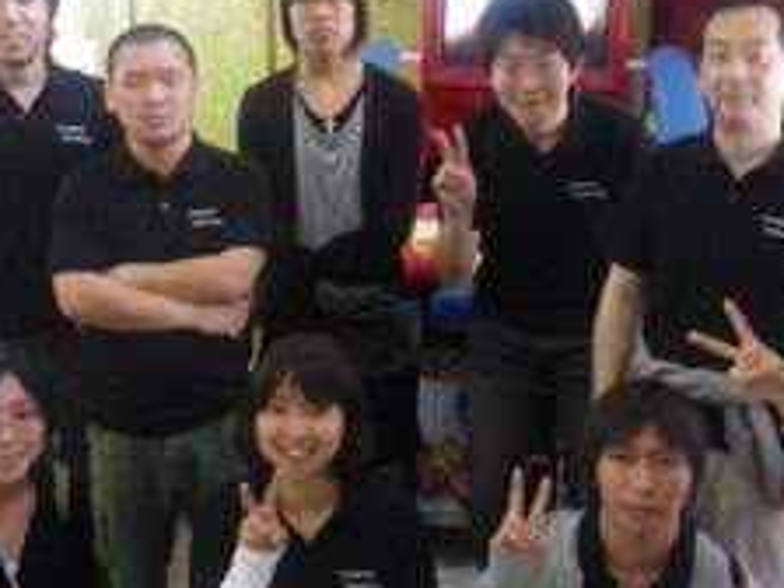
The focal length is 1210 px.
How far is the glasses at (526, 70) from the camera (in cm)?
221.0
